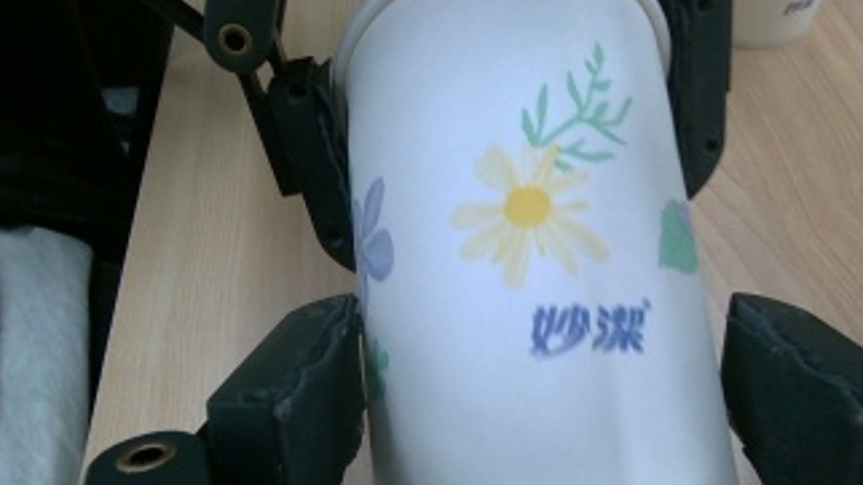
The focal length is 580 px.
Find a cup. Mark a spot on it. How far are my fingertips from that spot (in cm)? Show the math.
Where the fingertips would meet: at (540, 336), depth: about 11.2 cm
Cup: at (548, 430), depth: about 6.9 cm
Forward = object depth - fingertip depth = 6.9 - 11.2 = -4.3 cm
Right of the fingertips: about -0.3 cm
Down from the fingertips: about 0.9 cm
Total distance = sqrt(forward^2 + right^2 + down^2) = sqrt((-4.3)^2 + (-0.3)^2 + 0.9^2) = 4.4 cm
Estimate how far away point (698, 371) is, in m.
0.076
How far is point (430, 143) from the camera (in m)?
0.077
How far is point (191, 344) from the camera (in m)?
0.222
